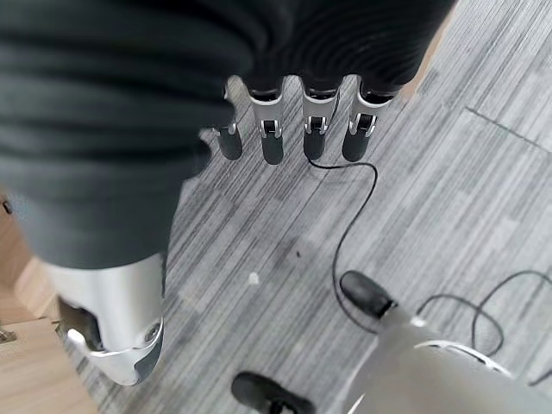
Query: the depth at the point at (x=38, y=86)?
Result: Around 4.1 cm
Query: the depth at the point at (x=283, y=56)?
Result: Around 7.9 cm
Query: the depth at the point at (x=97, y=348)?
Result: Around 8.0 cm
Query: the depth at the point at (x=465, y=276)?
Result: Around 57.7 cm
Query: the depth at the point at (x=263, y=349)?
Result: Around 61.2 cm
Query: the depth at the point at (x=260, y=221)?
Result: Around 66.5 cm
